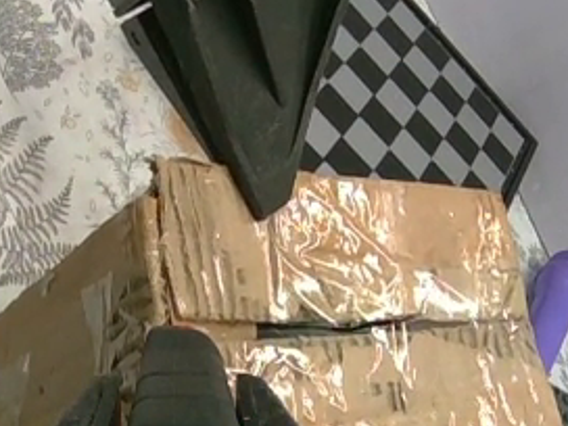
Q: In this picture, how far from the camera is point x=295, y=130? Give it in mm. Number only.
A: 273
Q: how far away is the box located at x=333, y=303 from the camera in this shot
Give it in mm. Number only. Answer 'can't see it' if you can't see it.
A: 268
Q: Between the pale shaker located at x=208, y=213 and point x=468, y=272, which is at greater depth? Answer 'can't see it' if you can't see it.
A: can't see it
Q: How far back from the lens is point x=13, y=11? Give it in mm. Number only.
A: 531
